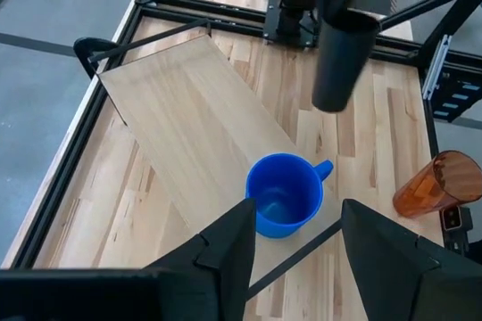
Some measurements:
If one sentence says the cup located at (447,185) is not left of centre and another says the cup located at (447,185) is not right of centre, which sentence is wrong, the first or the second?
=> The second
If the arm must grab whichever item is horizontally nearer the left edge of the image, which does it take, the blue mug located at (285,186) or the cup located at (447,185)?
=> The blue mug
